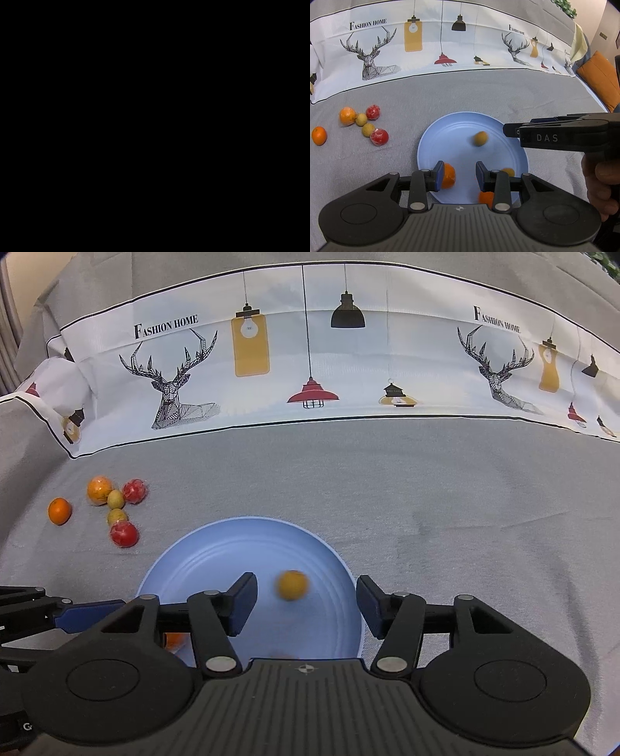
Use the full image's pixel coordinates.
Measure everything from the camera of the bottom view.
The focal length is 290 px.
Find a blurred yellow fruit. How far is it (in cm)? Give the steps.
Pixel: (292, 584)
Endpoints: (292, 570), (292, 600)
Span in the image = 600 − 570 = 30 px
True span ≈ 2.6 cm
Depth = focal length × true span ÷ span in the image = 290 × 2.6 ÷ 30 = 25.1 cm
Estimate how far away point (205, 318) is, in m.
0.400
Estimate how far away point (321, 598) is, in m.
0.241
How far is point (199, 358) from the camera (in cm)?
44.0
